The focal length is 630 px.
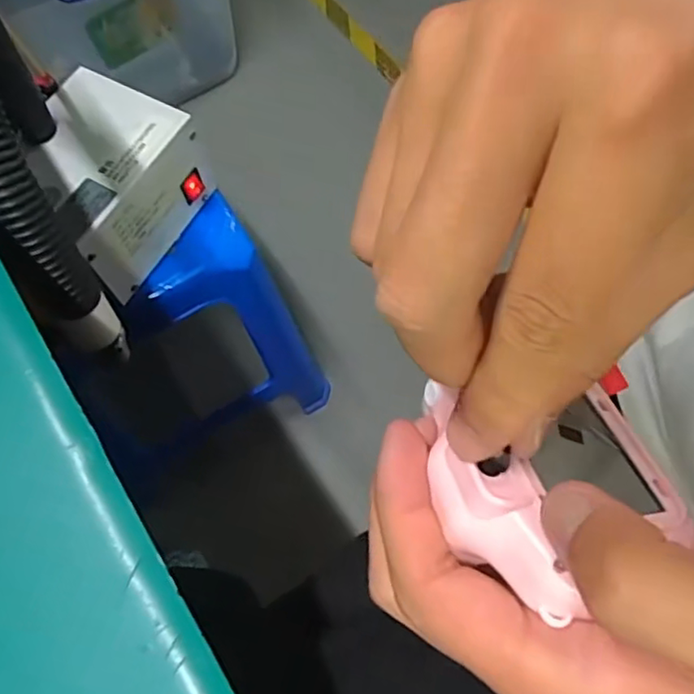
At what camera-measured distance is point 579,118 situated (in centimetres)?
10.7

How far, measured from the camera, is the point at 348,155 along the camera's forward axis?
126.8 cm

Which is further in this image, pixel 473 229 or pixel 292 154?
pixel 292 154

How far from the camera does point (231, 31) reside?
46.64 inches

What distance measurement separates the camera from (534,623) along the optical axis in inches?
5.70

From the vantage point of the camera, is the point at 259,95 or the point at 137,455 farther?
the point at 259,95

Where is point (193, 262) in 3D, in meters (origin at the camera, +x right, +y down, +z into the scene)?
(-0.152, -0.084, 0.626)

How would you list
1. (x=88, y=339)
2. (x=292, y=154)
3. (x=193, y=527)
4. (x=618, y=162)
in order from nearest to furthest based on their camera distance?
1. (x=618, y=162)
2. (x=88, y=339)
3. (x=193, y=527)
4. (x=292, y=154)

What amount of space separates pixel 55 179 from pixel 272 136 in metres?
0.76

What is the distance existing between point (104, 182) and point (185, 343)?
452mm

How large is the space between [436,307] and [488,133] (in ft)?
0.11

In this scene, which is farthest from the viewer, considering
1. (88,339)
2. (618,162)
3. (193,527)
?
(193,527)

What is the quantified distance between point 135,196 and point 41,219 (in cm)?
26.6

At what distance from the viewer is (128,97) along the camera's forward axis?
568 millimetres

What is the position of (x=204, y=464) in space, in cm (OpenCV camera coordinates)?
(-20.2, 16.6, 89.2)

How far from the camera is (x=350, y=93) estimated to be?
1.32 m

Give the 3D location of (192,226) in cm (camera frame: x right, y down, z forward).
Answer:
(-15.6, -12.2, 63.5)

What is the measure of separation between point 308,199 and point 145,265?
2.131ft

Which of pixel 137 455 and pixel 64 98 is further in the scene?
pixel 137 455

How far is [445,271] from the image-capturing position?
118mm

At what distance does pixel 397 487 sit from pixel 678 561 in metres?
0.07

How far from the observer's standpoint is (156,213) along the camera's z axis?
1.891 ft

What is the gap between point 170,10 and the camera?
1.08m
